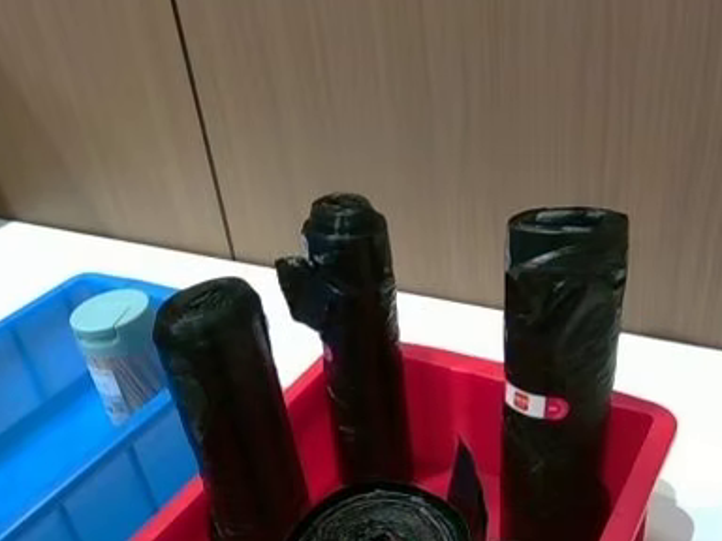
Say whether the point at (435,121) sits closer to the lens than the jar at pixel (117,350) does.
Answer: no
